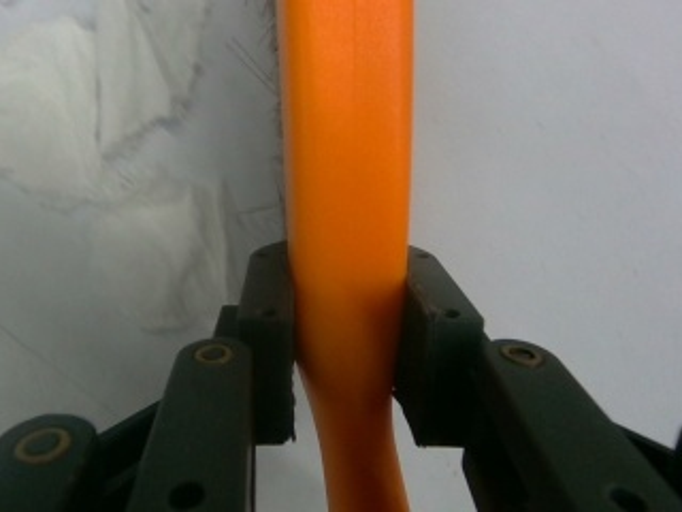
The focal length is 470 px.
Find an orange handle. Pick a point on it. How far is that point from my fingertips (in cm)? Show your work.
Where the fingertips would meet: pixel (334, 282), depth ≈ 11.2 cm
Orange handle: pixel (344, 37), depth ≈ 7.6 cm
Ahead = object depth − fingertip depth = 7.6 − 11.2 = -3.6 cm
Right of the fingertips ≈ -0.1 cm
Down from the fingertips ≈ -4.2 cm
Total distance = √(ahead² + right² + down²) = √((-3.6)² + (-0.1)² + (-4.2)²) = 5.5 cm
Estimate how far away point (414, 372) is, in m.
0.082
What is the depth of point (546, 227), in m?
0.172
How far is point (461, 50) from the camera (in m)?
0.162
